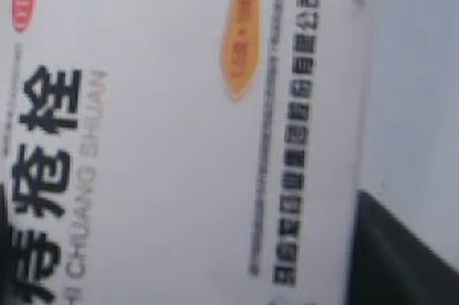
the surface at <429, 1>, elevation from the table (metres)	0.000
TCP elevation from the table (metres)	0.083
